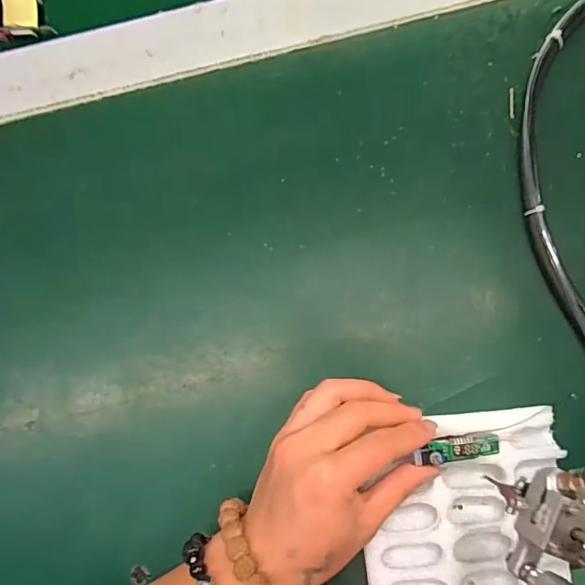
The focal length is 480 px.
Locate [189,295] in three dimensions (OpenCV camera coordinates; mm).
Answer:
(-72, 3, 340)

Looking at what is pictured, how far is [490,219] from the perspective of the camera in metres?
0.334

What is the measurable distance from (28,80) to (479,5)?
0.324 metres

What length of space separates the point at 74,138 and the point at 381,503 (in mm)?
326

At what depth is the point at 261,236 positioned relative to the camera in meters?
0.343

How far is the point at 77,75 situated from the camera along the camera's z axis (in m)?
0.360

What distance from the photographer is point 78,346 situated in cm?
33.7

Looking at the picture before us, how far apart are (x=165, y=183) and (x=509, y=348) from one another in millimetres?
264

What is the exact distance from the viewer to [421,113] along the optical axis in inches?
13.72

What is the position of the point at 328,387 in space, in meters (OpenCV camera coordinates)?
(0.023, 0.060, 0.298)

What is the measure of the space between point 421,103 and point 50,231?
0.273 metres

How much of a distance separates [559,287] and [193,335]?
0.253 metres

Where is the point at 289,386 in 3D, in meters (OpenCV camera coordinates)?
(-0.002, 0.066, 0.328)

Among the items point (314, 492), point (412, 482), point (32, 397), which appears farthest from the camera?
point (32, 397)

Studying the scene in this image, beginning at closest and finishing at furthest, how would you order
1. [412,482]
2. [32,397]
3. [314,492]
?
[314,492]
[412,482]
[32,397]

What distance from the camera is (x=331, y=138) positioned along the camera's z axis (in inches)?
13.78

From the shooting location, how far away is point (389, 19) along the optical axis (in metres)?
0.358

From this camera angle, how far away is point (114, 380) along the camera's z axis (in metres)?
0.335

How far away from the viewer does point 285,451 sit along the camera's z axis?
257 millimetres

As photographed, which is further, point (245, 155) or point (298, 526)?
point (245, 155)

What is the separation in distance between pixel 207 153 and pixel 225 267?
0.081 m

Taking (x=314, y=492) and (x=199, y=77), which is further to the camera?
(x=199, y=77)

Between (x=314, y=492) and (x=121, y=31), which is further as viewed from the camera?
(x=121, y=31)
